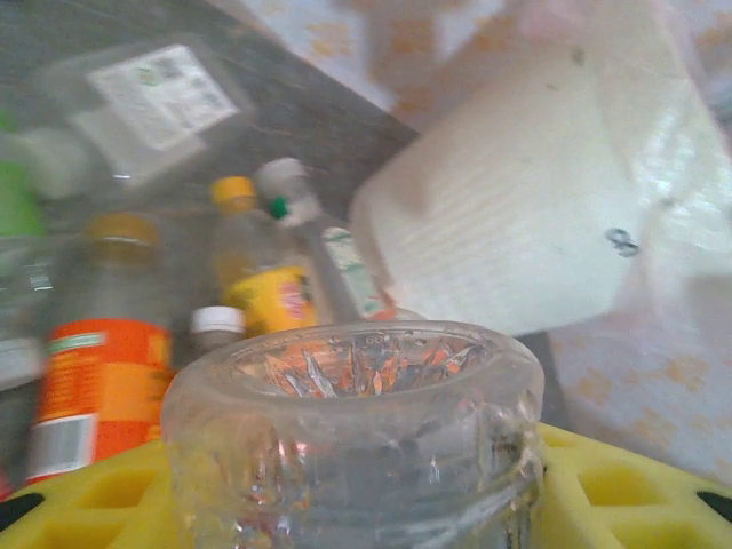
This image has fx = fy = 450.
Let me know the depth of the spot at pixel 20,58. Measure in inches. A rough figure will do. The camera is 12 in from the spot at pixel 20,58.
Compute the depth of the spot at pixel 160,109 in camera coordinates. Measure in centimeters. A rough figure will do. Close to 30 cm.
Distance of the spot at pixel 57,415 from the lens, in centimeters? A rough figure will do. Maybe 21 cm.
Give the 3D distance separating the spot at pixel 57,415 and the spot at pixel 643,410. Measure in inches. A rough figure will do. Looks like 27 in.
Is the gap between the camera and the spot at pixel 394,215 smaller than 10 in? No
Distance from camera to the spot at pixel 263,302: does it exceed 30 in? No
